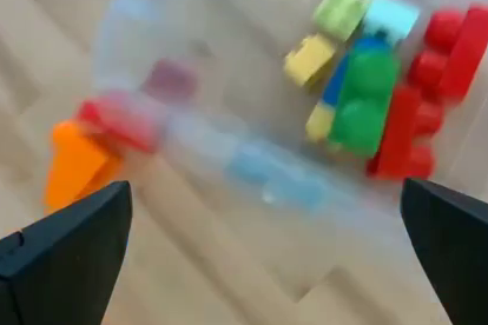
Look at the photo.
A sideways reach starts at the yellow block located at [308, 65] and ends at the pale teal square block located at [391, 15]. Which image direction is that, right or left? Right.
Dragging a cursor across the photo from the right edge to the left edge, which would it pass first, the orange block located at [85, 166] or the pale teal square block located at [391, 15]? The pale teal square block.
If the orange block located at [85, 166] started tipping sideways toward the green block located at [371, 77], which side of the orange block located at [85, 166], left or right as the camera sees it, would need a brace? Right.
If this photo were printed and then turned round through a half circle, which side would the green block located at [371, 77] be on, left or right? Left.
